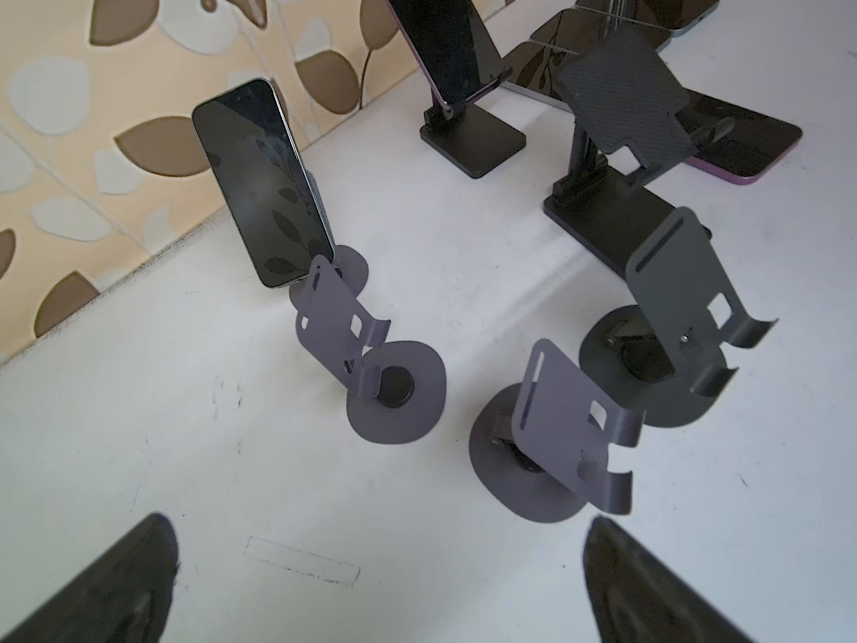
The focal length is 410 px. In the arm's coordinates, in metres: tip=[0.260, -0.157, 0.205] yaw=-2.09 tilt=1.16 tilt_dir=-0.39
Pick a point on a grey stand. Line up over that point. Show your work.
Grey stand: pixel (558, 436)
Spot straight below the gripper: (472, 615)
Error right in the picture ≈ 0.062 m
Error up in the picture ≈ 0.064 m
Picture right, in the arm's axes = (cos(yaw), sin(yaw)) = (cos(-2.09), sin(-2.09)) = (-0.496, -0.868)
Picture up, in the arm's axes = (-sin(yaw), cos(yaw)) = (0.868, -0.496)
Move = error right * picture right + error up * picture up = 0.062 * (-0.496, -0.868) + 0.064 * (0.868, -0.496) = (0.025, -0.086) m
Goal = tip + move = (0.260, -0.157) + (0.025, -0.086) = (0.285, -0.243) m
Distance to move = sqrt(0.025^2 + (-0.086)^2) = 0.090 m
Lined up before moving (within 0.02 m)? 0.090 >= 0.02, so no
